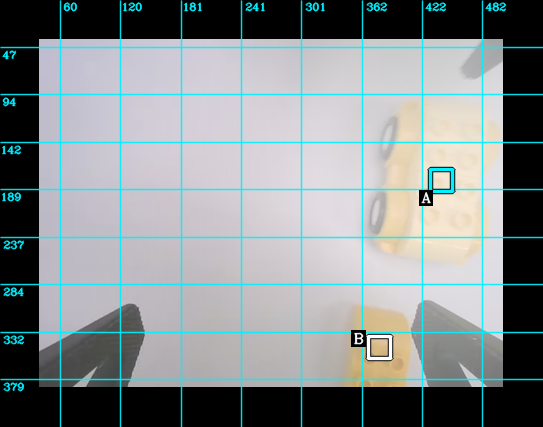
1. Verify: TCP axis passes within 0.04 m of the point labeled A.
No.
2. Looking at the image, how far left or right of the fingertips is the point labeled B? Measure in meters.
I'd say 0.059 m to the right.
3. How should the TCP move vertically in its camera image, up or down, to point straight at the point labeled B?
Should be down.
